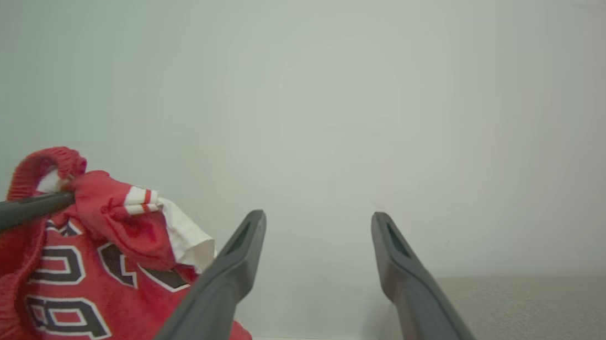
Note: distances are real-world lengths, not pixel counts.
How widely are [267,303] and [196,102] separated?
50.9 cm

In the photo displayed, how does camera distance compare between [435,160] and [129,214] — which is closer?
[129,214]

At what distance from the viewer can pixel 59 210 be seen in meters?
0.189

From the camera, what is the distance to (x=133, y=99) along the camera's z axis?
627 millimetres

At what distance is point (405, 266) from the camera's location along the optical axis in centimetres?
7.6

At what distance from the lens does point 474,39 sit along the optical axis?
507 millimetres

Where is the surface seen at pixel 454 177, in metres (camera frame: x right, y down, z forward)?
(0.323, 0.014, 0.552)

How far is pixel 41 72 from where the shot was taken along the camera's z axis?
650mm

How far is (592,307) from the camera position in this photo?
30.3 cm

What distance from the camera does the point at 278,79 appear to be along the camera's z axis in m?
0.577

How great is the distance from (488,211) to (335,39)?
1.593ft

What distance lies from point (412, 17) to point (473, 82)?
172mm

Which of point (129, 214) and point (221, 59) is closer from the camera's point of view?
point (129, 214)

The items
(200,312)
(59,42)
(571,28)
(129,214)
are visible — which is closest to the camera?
(200,312)

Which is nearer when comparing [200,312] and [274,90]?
[200,312]

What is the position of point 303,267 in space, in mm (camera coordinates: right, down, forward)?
(-1, 240, 634)

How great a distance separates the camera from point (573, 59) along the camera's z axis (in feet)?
1.565

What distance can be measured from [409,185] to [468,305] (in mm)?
268

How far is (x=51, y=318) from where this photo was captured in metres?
0.172

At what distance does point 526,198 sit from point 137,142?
2.869ft

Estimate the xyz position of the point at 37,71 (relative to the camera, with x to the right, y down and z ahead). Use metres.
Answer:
(-0.609, -0.227, 0.651)

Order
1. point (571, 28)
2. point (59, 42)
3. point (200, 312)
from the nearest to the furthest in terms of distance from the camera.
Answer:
point (200, 312) → point (571, 28) → point (59, 42)

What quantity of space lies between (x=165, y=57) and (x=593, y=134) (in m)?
0.893
